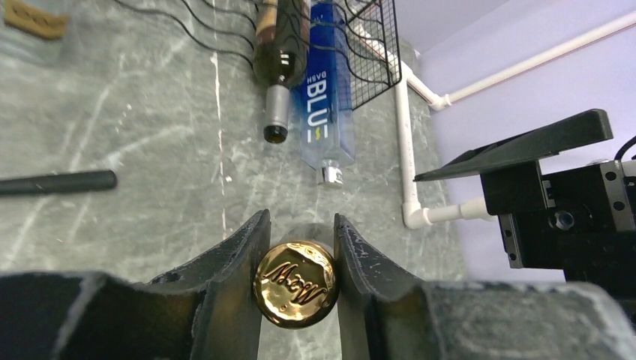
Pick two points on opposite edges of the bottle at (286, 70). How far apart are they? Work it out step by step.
Actual size: about 6.5 cm
Edges: (253, 68), (304, 72)
Size in the image = sqrt((304 - 253)^2 + (72 - 68)^2) = 51 px
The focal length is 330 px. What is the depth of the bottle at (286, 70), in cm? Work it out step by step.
Depth = focal length * actual size / size in the image = 330 * 6.5 / 51 = 42.1 cm
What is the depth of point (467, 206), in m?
0.53
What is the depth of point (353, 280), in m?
0.08
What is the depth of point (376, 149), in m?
0.62
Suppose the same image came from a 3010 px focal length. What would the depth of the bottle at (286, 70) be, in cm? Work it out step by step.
Depth = focal length * actual size / size in the image = 3010 * 6.5 / 51 = 383.6 cm
